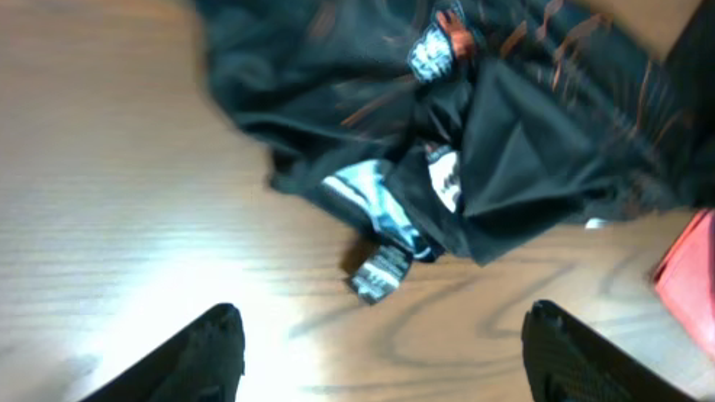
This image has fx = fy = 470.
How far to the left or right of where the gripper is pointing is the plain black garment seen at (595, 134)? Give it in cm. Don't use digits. right: eighteen centimetres
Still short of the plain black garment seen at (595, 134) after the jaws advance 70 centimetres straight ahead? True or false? false
